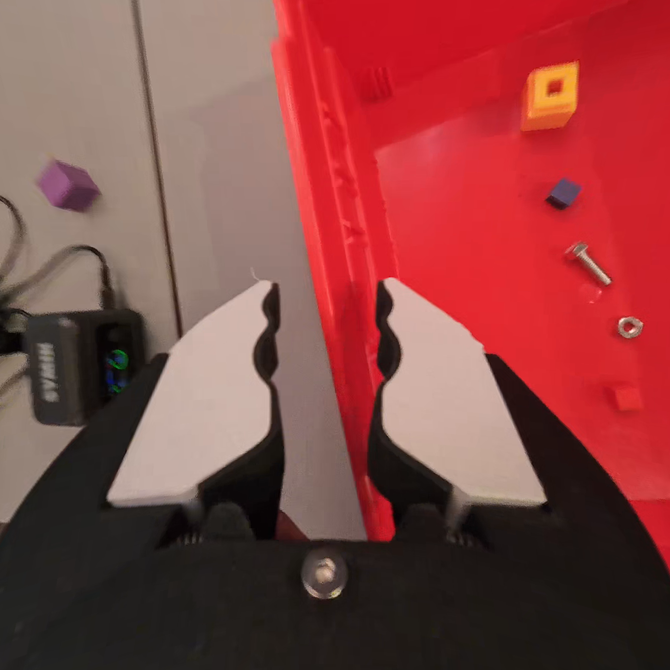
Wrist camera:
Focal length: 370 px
Q1. From where the camera sits, does the spot at pixel (x=669, y=153) lie nearer than the spot at pixel (x=133, y=26)?
A1. Yes

Q2. So how far is the spot at pixel (x=133, y=26) from the spot at pixel (x=462, y=181)?
A2. Looks like 26.2cm.

Q3. Which is closer to the camera if you compare the spot at pixel (x=313, y=14) and the spot at pixel (x=642, y=473)?
A3. The spot at pixel (x=313, y=14), by the look of it.

Q4. What's the 3D distance the spot at pixel (x=525, y=342) to the spot at pixel (x=313, y=14)?
A4. Best guess: 18.3cm.

Q5. how far away is the spot at pixel (x=525, y=342) from the camera in this shot
A5. 20.2cm from the camera.

Q6. distance from camera to the spot at pixel (x=462, y=181)?
A6. The camera is 19.9cm from the spot at pixel (x=462, y=181).

